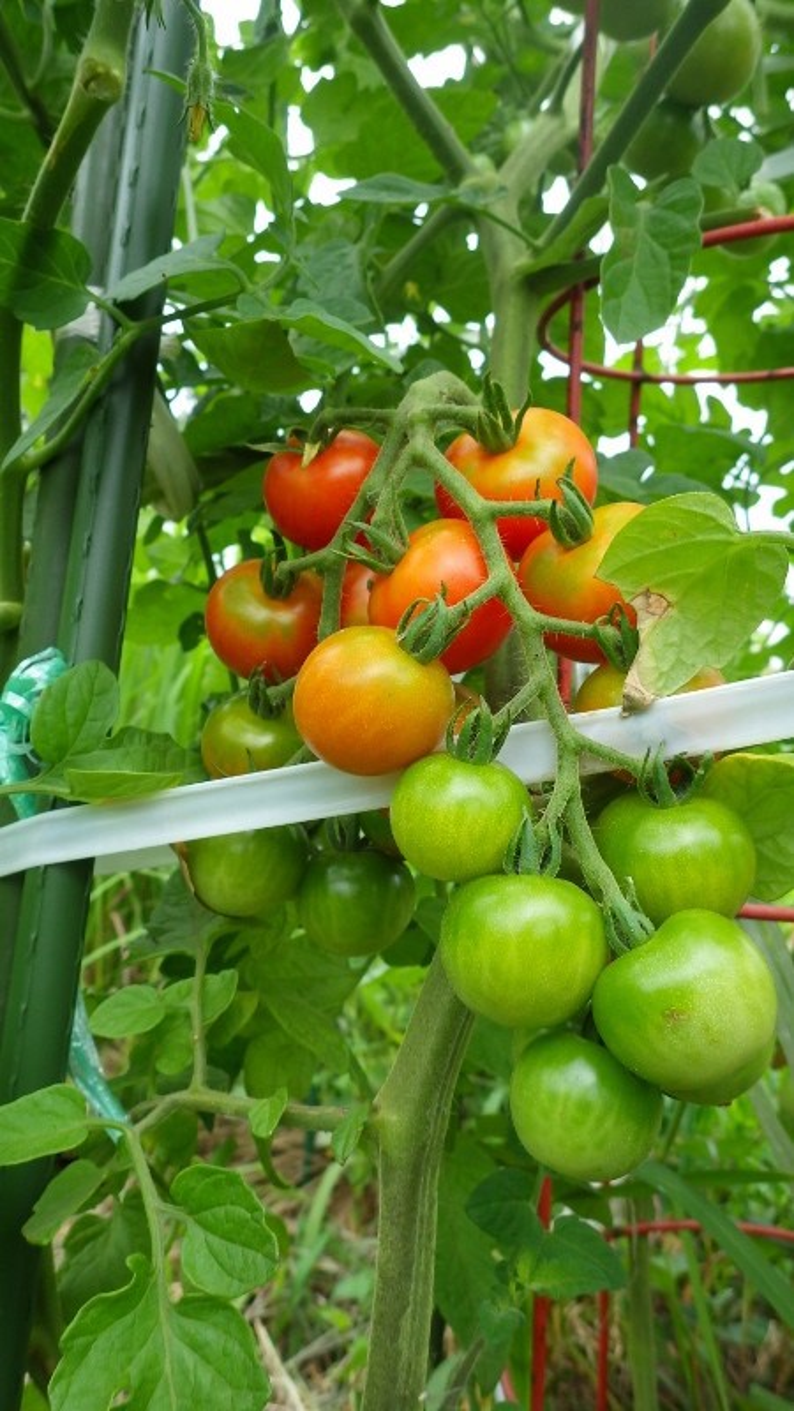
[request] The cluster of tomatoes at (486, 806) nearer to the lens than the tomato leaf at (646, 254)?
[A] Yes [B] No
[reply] [A]
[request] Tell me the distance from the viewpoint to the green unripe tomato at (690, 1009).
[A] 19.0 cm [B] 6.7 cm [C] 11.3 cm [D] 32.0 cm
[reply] [D]
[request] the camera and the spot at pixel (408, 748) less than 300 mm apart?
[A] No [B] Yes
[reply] [A]
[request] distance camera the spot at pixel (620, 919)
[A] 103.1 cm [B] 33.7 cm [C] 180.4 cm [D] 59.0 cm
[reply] [B]
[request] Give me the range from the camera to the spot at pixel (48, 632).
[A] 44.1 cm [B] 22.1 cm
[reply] [A]
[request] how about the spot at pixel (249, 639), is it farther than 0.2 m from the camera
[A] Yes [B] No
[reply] [A]
